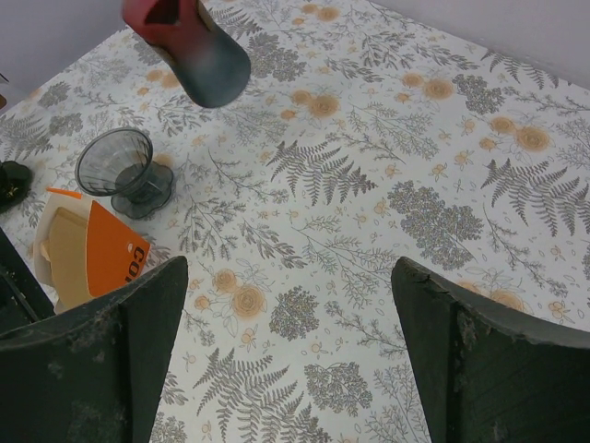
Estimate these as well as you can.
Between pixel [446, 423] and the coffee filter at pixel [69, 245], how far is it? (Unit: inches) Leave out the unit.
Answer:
16.5
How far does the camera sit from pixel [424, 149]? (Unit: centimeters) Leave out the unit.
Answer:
49.3
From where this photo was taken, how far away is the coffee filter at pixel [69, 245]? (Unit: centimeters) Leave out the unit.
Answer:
40.0
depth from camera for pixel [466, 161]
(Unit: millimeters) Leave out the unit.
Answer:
476
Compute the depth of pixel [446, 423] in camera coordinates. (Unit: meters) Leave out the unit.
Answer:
0.099
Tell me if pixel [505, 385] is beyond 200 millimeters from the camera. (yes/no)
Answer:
no
